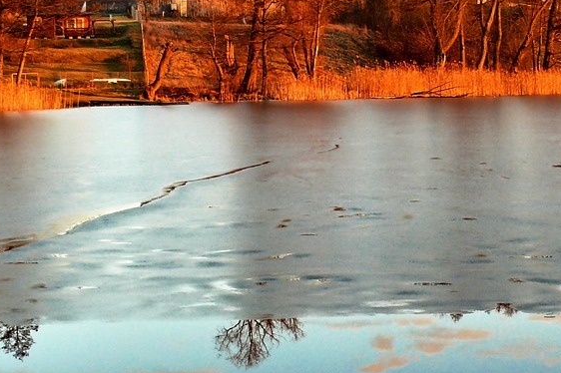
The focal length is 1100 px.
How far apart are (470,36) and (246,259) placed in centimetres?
5827

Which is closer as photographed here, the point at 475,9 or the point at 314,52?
the point at 314,52

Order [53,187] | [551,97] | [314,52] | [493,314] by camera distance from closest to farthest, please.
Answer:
[493,314]
[53,187]
[551,97]
[314,52]

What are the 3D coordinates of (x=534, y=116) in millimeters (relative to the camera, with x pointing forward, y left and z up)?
(25830, -6045, 1680)

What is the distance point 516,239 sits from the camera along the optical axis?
286 inches

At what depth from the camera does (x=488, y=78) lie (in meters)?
42.8

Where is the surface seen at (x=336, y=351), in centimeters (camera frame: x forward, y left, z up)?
(430, -22, -65)

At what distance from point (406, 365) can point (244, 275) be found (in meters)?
2.19

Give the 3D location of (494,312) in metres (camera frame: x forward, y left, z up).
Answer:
(4.98, -0.98, -0.58)

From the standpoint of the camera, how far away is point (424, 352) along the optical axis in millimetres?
4251

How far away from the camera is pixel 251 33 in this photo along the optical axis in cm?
4223

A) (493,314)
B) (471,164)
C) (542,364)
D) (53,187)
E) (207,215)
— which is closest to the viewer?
(542,364)

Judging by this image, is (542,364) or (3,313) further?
(3,313)

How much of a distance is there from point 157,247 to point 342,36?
5994 cm

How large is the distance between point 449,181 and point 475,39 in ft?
174

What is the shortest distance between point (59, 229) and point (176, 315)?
334cm

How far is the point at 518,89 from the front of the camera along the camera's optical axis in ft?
143

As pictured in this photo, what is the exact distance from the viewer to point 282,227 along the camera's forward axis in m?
8.10

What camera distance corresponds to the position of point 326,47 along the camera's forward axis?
6373 centimetres

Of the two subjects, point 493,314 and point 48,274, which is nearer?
point 493,314

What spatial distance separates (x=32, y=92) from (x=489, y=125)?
1762 centimetres

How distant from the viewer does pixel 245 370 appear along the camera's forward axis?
160 inches

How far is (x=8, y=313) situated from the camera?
5219 mm
